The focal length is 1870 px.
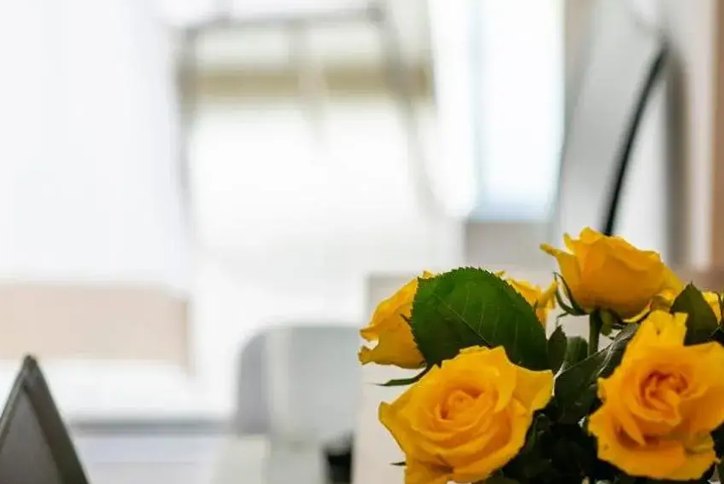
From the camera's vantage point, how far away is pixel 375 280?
1.95 metres

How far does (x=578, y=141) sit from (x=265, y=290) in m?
1.23

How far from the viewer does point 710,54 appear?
1.95 metres

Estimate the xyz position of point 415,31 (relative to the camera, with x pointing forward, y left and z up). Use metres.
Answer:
(4.19, -0.12, 0.47)

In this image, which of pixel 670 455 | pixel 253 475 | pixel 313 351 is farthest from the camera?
pixel 313 351

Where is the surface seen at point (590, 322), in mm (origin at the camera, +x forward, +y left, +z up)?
(1060, -129, -45)

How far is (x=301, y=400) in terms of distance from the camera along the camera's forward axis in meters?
2.15

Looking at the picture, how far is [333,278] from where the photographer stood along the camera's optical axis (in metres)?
3.68

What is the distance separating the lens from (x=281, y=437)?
2057mm

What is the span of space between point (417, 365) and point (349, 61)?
11.7 ft

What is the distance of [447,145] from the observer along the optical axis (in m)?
4.20

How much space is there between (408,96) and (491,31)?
0.79 ft

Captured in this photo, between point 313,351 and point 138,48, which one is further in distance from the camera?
point 138,48

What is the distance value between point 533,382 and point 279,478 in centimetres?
101

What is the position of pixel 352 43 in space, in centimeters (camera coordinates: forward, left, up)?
(457, 2, 49)

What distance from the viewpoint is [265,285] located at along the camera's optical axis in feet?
12.0

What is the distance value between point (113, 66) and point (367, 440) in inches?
58.3

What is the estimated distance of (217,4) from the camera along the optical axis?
3954 millimetres

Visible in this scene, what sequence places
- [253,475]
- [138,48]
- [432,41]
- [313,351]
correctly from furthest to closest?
[432,41], [138,48], [313,351], [253,475]

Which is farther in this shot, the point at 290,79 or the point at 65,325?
the point at 290,79

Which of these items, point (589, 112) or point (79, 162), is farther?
point (79, 162)

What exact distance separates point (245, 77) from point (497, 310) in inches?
146

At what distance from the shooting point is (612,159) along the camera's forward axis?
2.14 meters
